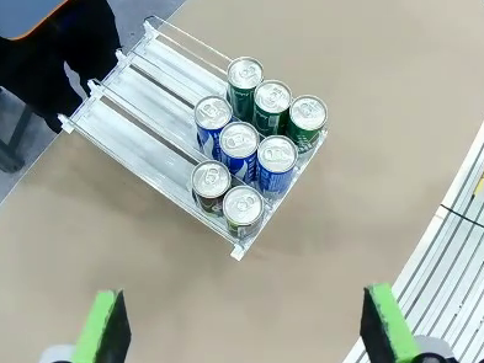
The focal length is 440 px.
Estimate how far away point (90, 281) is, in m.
0.644
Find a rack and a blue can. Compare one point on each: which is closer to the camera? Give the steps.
Rack: pixel (136, 117), depth ≈ 73.3 cm
Blue can: pixel (277, 154), depth ≈ 56.4 cm
Compare the depths: 56.4 < 73.3
Answer: blue can
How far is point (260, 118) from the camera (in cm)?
61.3
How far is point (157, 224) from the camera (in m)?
0.676
